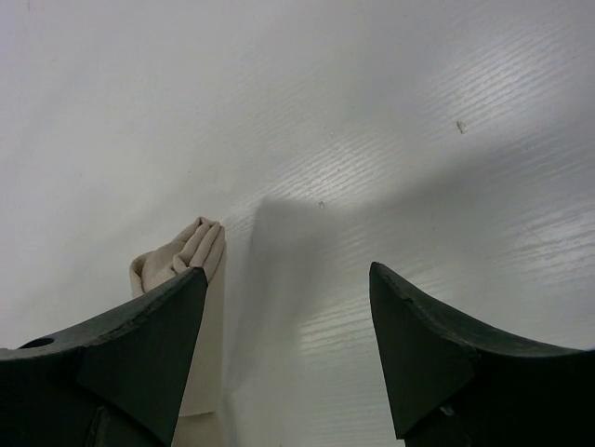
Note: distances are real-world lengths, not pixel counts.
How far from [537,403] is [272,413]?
275 millimetres

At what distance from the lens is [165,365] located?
105 mm

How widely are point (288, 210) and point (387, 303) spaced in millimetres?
136

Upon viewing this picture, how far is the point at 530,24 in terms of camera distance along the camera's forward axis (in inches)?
6.85

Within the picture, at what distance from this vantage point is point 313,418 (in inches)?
10.79

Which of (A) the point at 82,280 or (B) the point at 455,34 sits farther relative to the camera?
(A) the point at 82,280

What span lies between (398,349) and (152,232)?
0.813ft

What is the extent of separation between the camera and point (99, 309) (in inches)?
13.92

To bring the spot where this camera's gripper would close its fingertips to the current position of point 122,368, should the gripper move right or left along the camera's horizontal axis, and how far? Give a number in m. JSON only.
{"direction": "left", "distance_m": 0.034}

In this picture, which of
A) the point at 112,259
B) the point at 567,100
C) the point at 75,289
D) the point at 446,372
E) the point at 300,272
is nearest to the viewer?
the point at 446,372

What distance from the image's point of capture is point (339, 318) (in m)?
0.248

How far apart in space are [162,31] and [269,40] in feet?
0.284

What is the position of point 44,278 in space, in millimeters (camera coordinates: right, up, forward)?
(-267, -55, 380)

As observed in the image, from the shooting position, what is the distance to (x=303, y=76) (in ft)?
0.735

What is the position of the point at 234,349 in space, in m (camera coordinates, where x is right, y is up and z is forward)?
(-0.052, -0.098, 0.293)

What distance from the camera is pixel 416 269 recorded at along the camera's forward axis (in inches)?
8.68

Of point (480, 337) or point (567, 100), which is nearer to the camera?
point (480, 337)

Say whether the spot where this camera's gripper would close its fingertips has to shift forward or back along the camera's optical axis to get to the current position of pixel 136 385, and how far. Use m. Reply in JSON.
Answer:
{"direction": "back", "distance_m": 0.062}

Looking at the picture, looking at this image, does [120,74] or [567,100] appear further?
[120,74]

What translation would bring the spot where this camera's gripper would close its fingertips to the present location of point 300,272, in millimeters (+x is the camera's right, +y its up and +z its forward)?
(6, -12, 104)

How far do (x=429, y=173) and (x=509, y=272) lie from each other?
2.73 inches

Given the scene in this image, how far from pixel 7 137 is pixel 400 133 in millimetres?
372

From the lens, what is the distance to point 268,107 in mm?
237

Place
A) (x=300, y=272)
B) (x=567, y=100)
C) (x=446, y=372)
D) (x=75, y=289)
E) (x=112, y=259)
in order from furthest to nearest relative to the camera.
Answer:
(x=75, y=289), (x=112, y=259), (x=300, y=272), (x=567, y=100), (x=446, y=372)

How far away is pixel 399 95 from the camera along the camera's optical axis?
0.204 metres

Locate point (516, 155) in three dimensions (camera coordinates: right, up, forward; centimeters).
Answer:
(11.2, 3.6, 18.8)

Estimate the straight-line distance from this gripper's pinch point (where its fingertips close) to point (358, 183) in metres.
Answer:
0.097
